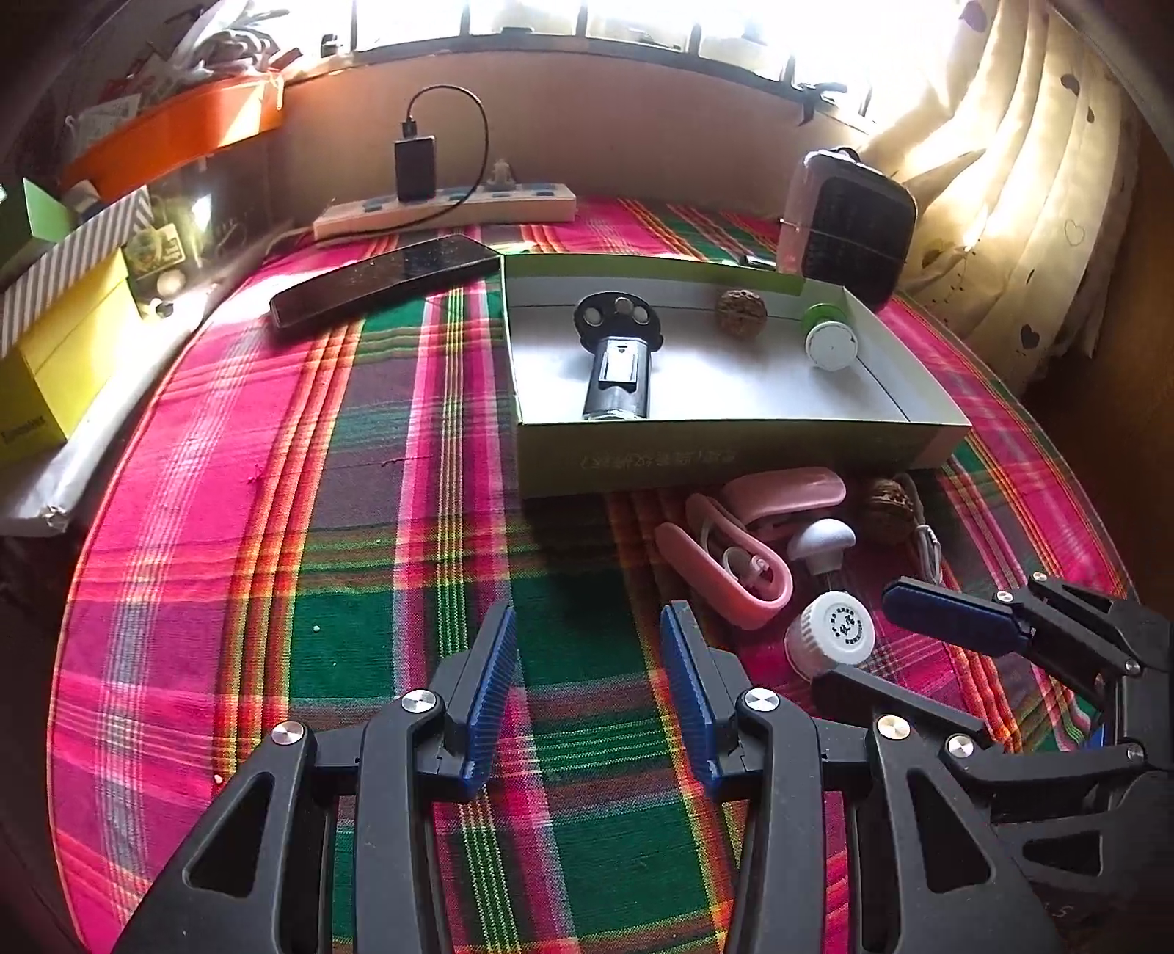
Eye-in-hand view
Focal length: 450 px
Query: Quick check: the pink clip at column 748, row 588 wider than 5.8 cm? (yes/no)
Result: no
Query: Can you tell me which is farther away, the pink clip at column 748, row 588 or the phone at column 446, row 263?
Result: the phone
